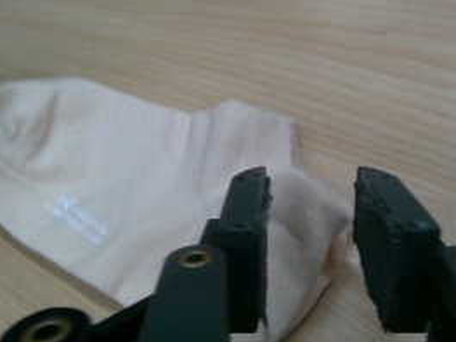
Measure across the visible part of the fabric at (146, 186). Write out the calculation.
Physical size ≈ 8.6 cm
Edges: (91, 283), (189, 113)
Size in the image = √((189 - 91)² + (283 - 113)²) = 196 px
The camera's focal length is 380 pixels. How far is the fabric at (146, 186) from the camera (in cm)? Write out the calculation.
Distance from the camera = focal length · physical size / size in the image = 380 · 8.6 / 196 = 16.7 cm
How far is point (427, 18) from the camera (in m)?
0.20
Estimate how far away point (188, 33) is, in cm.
22.9
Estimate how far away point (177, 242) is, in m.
0.14
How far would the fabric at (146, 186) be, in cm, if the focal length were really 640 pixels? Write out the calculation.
Distance from the camera = focal length · physical size / size in the image = 640 · 8.6 / 196 = 28.1 cm
